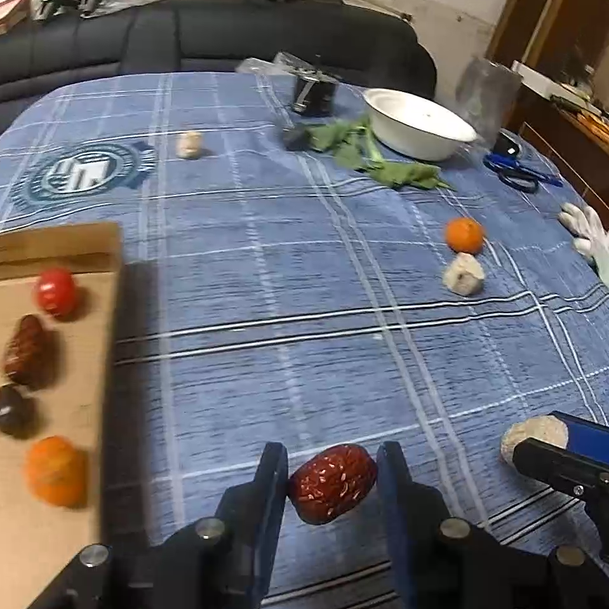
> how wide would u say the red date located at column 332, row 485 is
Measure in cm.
2.8 centimeters
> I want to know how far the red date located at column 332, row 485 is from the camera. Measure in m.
0.106 meters
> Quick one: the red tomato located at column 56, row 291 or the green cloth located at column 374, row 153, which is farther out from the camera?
the green cloth
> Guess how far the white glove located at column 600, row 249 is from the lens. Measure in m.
0.372 meters
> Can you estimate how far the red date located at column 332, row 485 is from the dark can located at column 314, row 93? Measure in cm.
47.6 centimeters
